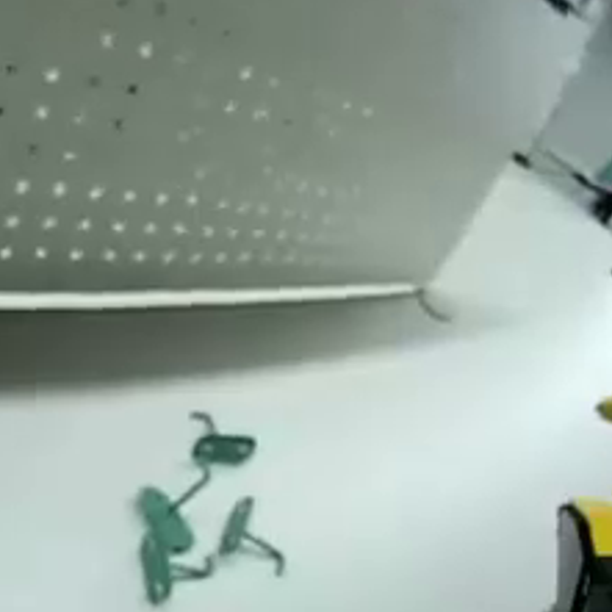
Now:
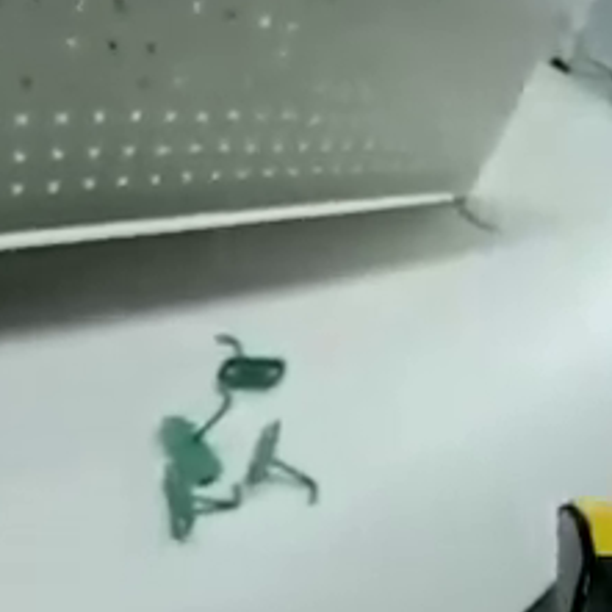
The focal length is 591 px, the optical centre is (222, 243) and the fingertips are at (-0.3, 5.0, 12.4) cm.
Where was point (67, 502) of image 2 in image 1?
[46, 564]
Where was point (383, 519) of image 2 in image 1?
[351, 590]
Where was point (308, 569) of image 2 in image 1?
out of view
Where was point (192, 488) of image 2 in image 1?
[168, 557]
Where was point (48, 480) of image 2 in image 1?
[27, 541]
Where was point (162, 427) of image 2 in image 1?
[138, 497]
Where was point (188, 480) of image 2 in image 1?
[164, 548]
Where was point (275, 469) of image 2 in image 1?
[246, 541]
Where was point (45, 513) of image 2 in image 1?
[25, 573]
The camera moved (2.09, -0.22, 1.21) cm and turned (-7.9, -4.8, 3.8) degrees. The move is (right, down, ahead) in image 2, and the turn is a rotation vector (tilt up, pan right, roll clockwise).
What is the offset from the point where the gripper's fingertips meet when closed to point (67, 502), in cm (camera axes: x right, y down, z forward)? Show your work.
Match in image 1: (46, 564)
Lens distortion: too large to triangulate
Depth ≈ 27.3 cm
Right of the camera ≈ -7.9 cm
Down from the camera ≈ 13.2 cm
From the fingertips = (right, down, depth) - fingertips = (-7.9, 13.2, 27.3) - (-0.3, 5.0, 12.4) = (-7.6, 8.2, 14.9) cm
Between the fingers? no
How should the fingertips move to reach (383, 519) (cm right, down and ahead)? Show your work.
Match in image 1: (351, 590)
Lens distortion: too large to triangulate
Depth ≈ 30.9 cm
Right of the camera ≈ 9.4 cm
Down from the camera ≈ 16.1 cm
From the fingertips = (right, down, depth) - fingertips = (9.4, 16.1, 30.9) - (-0.3, 5.0, 12.4) = (9.7, 11.1, 18.5) cm
Between the fingers? no
